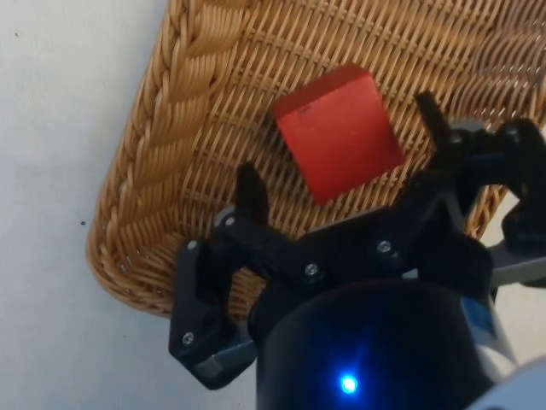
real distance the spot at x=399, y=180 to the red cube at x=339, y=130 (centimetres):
8.3
